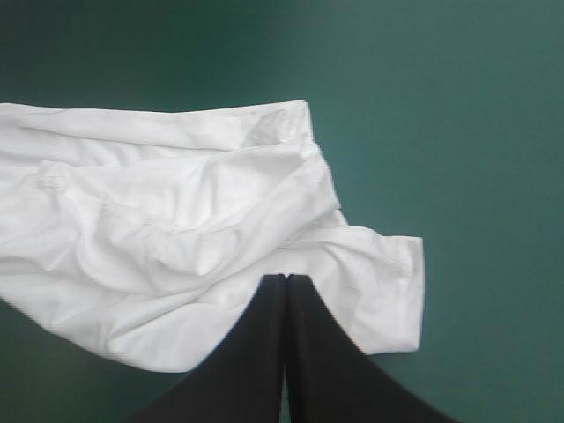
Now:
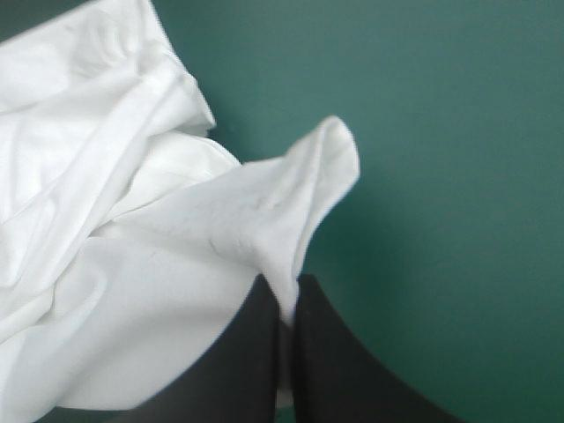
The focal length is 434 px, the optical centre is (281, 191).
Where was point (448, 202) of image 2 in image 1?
[473, 275]
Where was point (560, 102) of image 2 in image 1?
[556, 228]
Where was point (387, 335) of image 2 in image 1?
[413, 360]
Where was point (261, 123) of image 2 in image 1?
[354, 192]
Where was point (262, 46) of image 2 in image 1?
[367, 144]
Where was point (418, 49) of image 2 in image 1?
[469, 172]
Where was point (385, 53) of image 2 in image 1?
[447, 169]
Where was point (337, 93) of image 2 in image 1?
[411, 186]
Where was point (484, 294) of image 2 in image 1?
[488, 346]
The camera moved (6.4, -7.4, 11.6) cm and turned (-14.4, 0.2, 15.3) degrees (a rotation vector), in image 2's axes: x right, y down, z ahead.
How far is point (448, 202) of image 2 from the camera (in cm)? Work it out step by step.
Same point in image 1: (473, 275)
Lens distortion: small
Corrected for the turn = (473, 275) rotated by (14.4, -0.2, -15.3) degrees = (472, 113)
Disparity in y = 113 - 202 = -89 px
Pixels from centre = 113 - 191 = -78 px
Depth = (focal length × move down - pixels from centre × move ahead) / disparity = (434 × (-7.4) - (-78) × 11.6) / (-89) = (-3211.6 - (-904.8)) / (-89) = -2306.8 / (-89) = 25.9 cm
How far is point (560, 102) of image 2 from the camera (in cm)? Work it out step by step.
Same point in image 1: (556, 228)
Lens distortion: small
Corrected for the turn = (556, 228) rotated by (14.4, -0.2, -15.3) degrees = (548, 43)
Disparity in y = 43 - 102 = -59 px
Pixels from centre = 43 - 191 = -148 px
Depth = (focal length × move down - pixels from centre × move ahead) / disparity = (434 × (-7.4) - (-148) × 11.6) / (-59) = (-3211.6 - (-1716.8)) / (-59) = -1494.8 / (-59) = 25.3 cm
